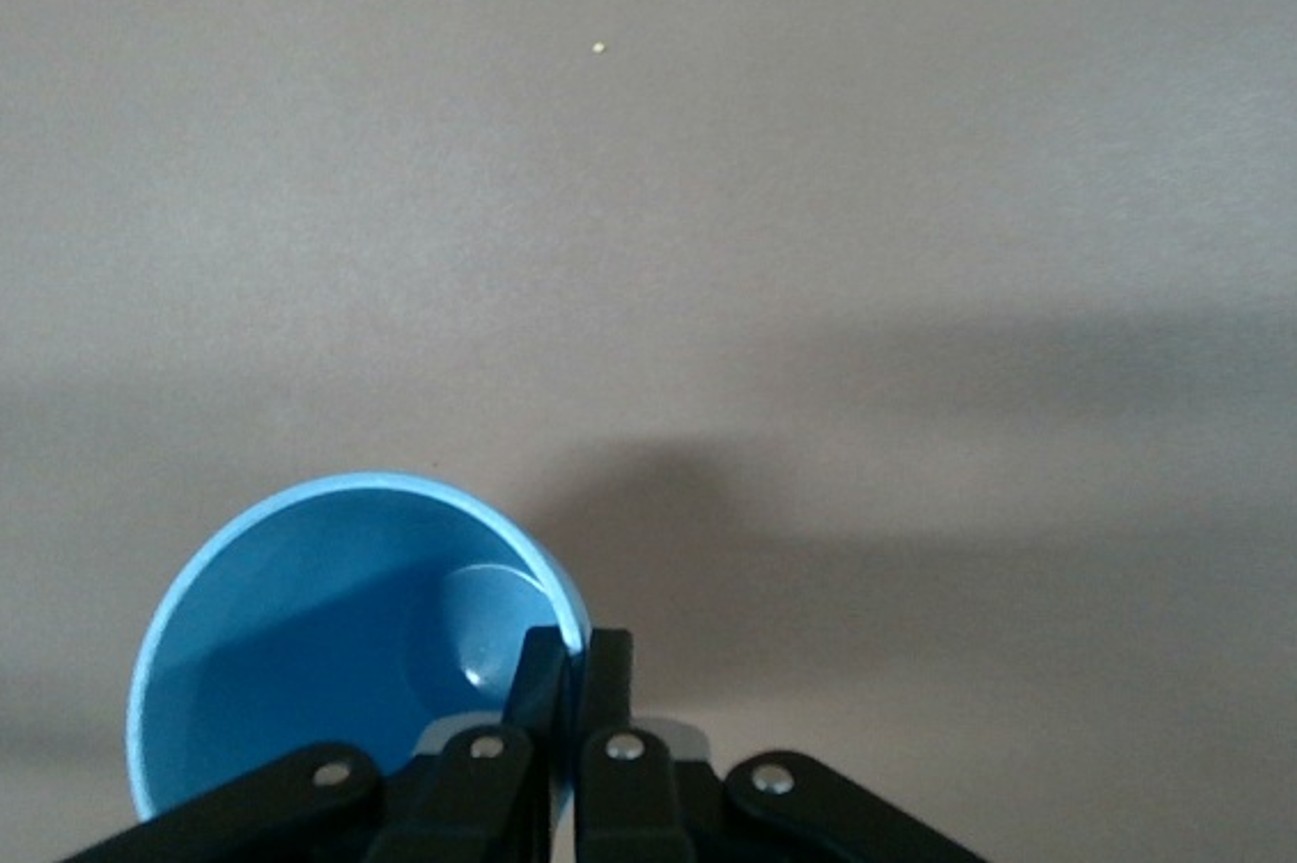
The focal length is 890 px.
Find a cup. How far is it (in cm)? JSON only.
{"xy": [331, 639], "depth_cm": 19.1}
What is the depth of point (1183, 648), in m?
0.256
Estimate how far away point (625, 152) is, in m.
0.259
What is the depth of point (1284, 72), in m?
0.238
